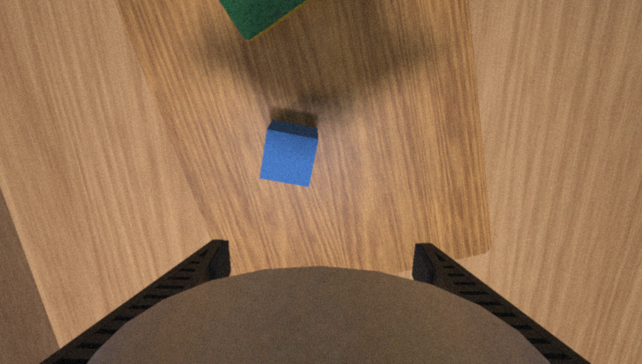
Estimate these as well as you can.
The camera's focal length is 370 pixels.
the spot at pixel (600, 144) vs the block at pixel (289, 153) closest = block at pixel (289, 153)
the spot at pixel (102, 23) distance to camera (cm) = 23.0
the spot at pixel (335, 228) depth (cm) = 28.4
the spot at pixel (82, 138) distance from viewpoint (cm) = 25.5
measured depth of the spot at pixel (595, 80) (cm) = 25.0
